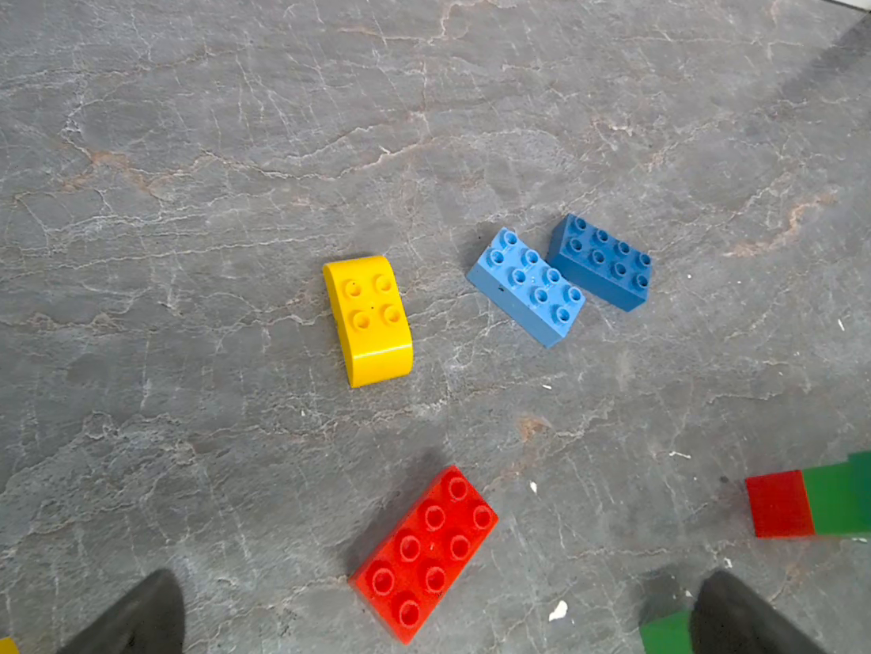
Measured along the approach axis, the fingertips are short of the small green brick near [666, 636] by 9 centimetres.
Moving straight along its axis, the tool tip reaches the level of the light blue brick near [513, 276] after 21 centimetres.
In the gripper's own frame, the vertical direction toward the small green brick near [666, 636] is down.
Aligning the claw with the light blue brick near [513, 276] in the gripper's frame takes 4 centimetres right and 4 centimetres down.
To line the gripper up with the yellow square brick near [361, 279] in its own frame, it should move 4 centimetres left and 3 centimetres down.
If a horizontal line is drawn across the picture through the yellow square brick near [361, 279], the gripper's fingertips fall below it.
